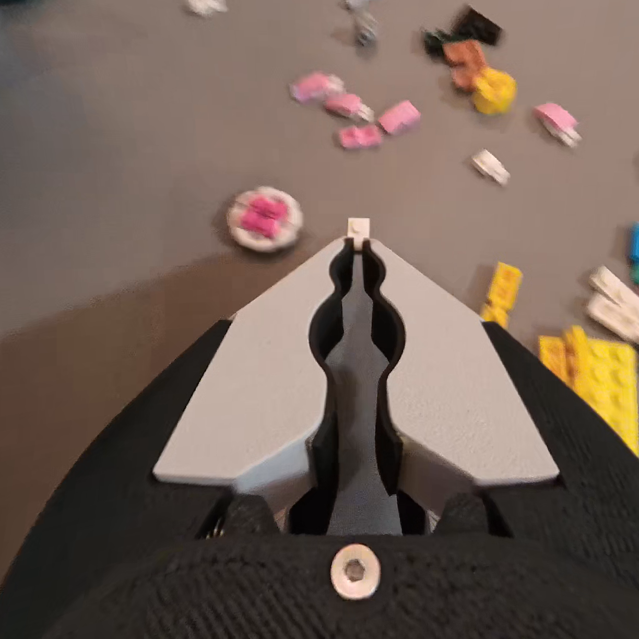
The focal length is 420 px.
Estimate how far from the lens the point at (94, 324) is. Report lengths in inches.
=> It's 7.1 inches away.
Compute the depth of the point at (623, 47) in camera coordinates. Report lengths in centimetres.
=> The depth is 17.6 centimetres.
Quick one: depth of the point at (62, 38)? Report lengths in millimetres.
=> Maybe 226 millimetres.
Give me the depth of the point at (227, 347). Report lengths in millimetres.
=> About 93 millimetres from the camera.
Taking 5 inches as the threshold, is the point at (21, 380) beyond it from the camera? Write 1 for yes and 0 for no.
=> 1
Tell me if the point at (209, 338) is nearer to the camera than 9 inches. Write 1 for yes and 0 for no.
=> 1
